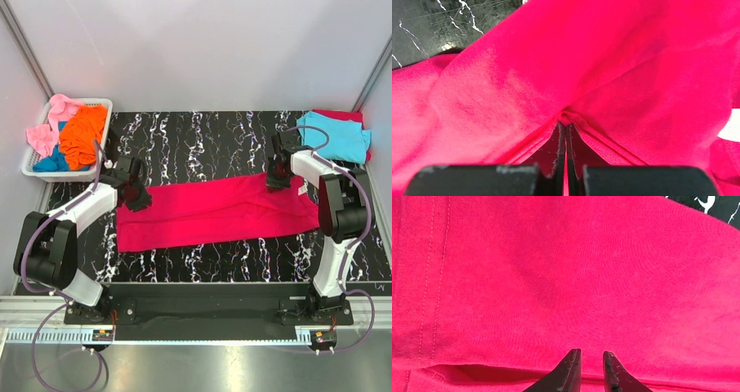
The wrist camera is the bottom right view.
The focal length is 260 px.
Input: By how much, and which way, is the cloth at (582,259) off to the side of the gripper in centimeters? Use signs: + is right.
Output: -0.7
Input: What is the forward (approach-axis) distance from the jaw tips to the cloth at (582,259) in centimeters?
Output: 5.8
